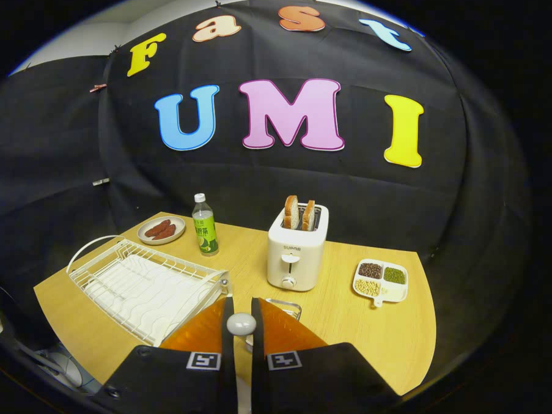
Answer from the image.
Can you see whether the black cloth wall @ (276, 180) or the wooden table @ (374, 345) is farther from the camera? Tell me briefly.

That would be the black cloth wall.

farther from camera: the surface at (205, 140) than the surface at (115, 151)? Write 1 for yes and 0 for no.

0

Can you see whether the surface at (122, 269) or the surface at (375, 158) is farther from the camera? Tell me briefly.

The surface at (375, 158) sits farther back.

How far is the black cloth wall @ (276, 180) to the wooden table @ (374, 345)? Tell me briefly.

It comes to 635 millimetres.

